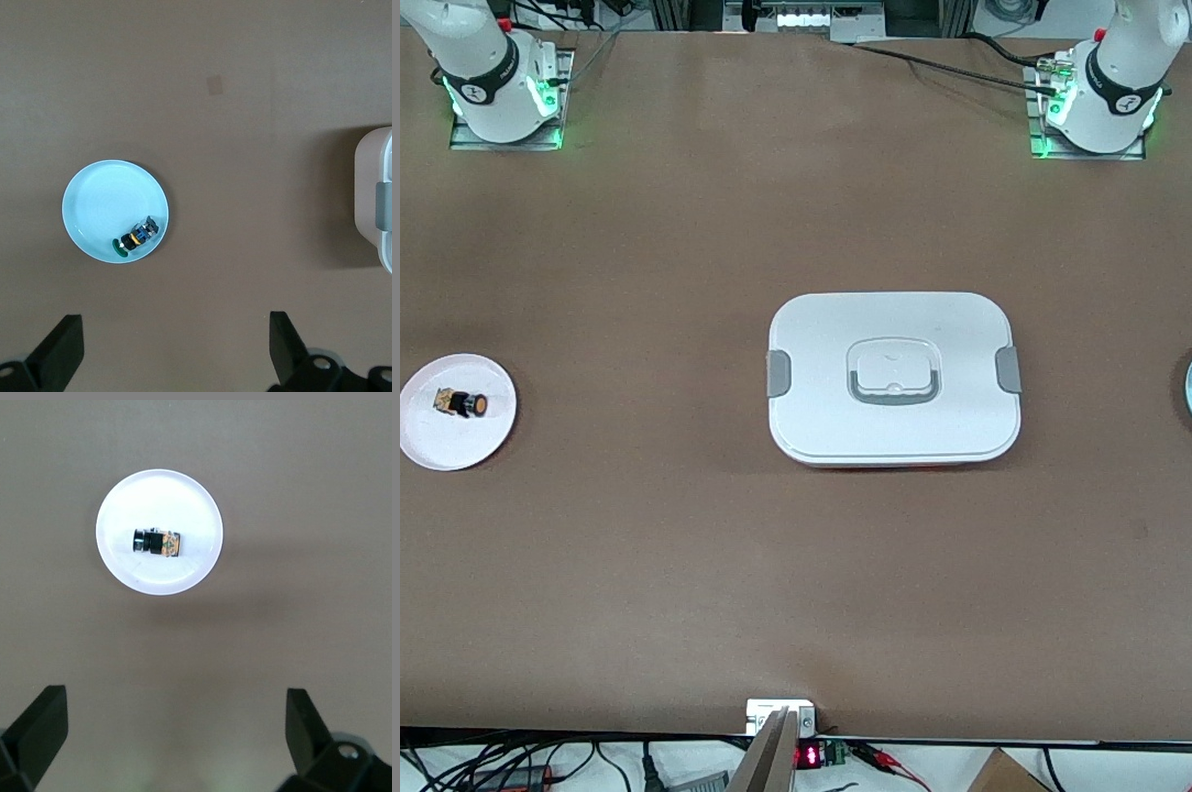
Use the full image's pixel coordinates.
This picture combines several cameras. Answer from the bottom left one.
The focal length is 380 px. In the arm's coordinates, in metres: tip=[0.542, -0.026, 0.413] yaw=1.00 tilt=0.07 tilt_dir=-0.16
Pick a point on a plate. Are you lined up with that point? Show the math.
Plate: at (159, 498)
Going straight down, the gripper lands at: (186, 552)
Error right in the image ~ -0.037 m
Error up in the image ~ 0.082 m
Image right, in the arm's axes = (cos(yaw), sin(yaw)) = (cos(1.00), sin(1.00)) = (0.540, 0.841)
Image up, in the arm's axes = (-sin(yaw), cos(yaw)) = (-0.841, 0.540)
Move = error right * image right + error up * image up = -0.037 * (0.540, 0.841) + 0.082 * (-0.841, 0.540) = (-0.089, 0.013) m
New position = tip + move = (0.542, -0.026) + (-0.089, 0.013) = (0.453, -0.013) m
Length of the move = sqrt((-0.089)**2 + 0.013**2) = 0.090 m
Lined up (within 0.02 m)? 0.090 >= 0.02, so no
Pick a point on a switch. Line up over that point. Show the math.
Switch: at (156, 541)
Going straight down, the gripper lands at: (186, 552)
Error right in the image ~ -0.043 m
Error up in the image ~ 0.022 m
Image right, in the arm's axes = (cos(yaw), sin(yaw)) = (cos(1.00), sin(1.00)) = (0.540, 0.841)
Image up, in the arm's axes = (-sin(yaw), cos(yaw)) = (-0.841, 0.540)
Move = error right * image right + error up * image up = -0.043 * (0.540, 0.841) + 0.022 * (-0.841, 0.540) = (-0.042, -0.024) m
New position = tip + move = (0.542, -0.026) + (-0.042, -0.024) = (0.500, -0.050) m
Length of the move = sqrt((-0.042)**2 + (-0.024)**2) = 0.048 m
Lined up before moving (within 0.02 m)? 0.048 >= 0.02, so no
